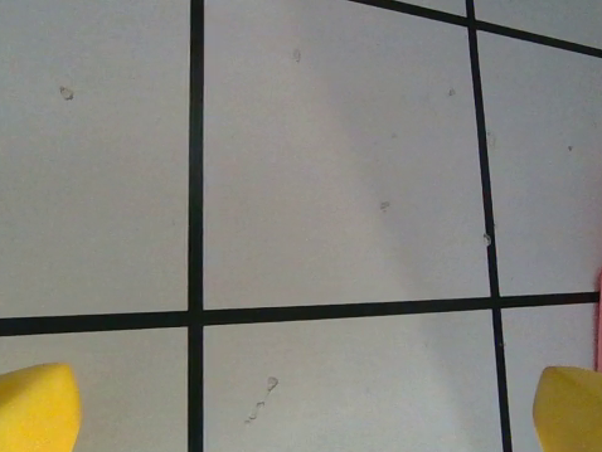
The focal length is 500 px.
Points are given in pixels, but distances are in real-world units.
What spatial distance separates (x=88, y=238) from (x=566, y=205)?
164mm

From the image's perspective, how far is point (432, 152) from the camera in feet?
0.537

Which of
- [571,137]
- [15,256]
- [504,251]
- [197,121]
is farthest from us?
[571,137]

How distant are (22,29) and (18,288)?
6.3 centimetres

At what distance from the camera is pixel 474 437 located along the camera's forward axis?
156 millimetres

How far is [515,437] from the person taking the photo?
0.162 metres

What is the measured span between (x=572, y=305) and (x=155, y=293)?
0.146 metres

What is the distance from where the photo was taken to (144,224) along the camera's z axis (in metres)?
0.125

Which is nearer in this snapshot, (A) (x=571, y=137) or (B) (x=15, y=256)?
(B) (x=15, y=256)

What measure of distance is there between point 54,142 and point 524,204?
15.1 cm

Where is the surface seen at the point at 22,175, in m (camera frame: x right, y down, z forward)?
(-0.065, -0.012, 0.116)

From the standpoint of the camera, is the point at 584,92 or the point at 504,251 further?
the point at 584,92

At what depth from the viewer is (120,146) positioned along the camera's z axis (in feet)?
0.410

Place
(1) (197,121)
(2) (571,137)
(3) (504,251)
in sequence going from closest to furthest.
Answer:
(1) (197,121) < (3) (504,251) < (2) (571,137)

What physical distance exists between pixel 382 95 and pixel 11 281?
116mm

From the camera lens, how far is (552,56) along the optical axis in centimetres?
19.3

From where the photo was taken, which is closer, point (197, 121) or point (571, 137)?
point (197, 121)

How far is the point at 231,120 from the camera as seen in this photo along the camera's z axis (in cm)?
13.7

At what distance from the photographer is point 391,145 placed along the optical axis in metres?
0.158

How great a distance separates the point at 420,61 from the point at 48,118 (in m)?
0.116

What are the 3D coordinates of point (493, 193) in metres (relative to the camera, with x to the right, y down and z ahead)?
(0.066, -0.011, 0.172)

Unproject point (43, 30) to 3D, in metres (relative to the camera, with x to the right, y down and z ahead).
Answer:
(-0.064, -0.049, 0.121)

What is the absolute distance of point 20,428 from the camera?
77 millimetres
